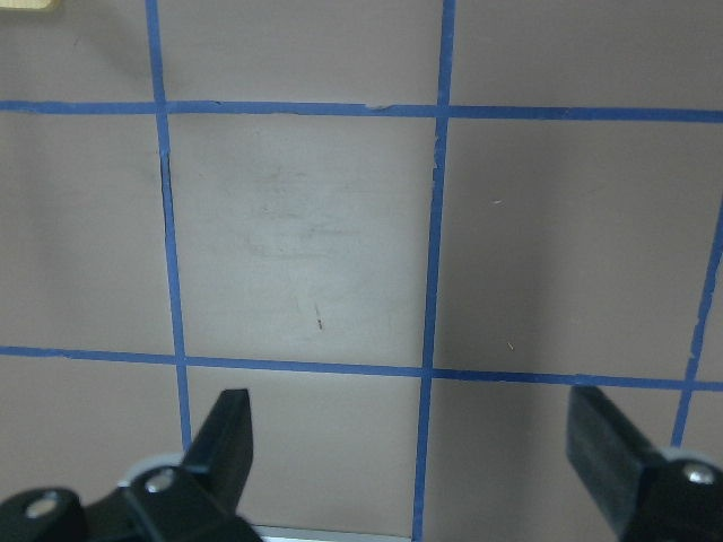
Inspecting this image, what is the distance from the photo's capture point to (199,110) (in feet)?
1.473

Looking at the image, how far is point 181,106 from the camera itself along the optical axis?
45.0 cm

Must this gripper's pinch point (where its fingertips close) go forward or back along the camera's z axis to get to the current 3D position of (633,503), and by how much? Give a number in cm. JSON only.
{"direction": "back", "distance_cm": 5.6}

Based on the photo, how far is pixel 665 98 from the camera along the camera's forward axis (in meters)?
0.419

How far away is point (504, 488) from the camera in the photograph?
530mm

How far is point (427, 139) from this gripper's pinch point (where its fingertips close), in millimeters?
321

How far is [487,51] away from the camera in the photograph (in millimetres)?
419

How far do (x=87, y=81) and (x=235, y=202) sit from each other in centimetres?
15.9

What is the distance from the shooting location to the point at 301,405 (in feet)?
1.710

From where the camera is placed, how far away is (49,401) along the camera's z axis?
0.541 metres

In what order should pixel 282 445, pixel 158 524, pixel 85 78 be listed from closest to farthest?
pixel 158 524 → pixel 85 78 → pixel 282 445

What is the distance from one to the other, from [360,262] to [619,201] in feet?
0.742

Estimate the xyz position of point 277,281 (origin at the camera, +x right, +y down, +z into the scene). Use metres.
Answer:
(-0.086, 0.012, 0.487)

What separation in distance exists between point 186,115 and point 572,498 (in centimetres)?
51.4

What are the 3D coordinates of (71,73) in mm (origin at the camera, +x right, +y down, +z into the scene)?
(-255, -167, 449)

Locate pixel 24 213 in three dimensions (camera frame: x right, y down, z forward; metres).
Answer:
(-0.320, -0.051, 0.487)

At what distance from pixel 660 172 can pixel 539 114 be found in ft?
0.366

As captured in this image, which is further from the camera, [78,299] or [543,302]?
[78,299]

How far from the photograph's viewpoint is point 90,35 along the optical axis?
43.9 cm

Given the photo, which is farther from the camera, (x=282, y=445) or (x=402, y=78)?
(x=282, y=445)

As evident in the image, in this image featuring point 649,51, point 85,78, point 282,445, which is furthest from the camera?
point 282,445

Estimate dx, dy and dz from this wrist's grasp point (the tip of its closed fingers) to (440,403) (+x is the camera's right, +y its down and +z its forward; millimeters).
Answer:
(55, 91, 350)

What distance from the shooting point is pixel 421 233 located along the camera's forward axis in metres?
0.464

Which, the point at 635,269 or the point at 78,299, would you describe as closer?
the point at 635,269

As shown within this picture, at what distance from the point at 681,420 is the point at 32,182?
63.9 centimetres

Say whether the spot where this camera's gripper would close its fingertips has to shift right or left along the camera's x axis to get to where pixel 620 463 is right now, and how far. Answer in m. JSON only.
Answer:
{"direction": "right", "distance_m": 0.042}

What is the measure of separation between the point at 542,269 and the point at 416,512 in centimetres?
28.4
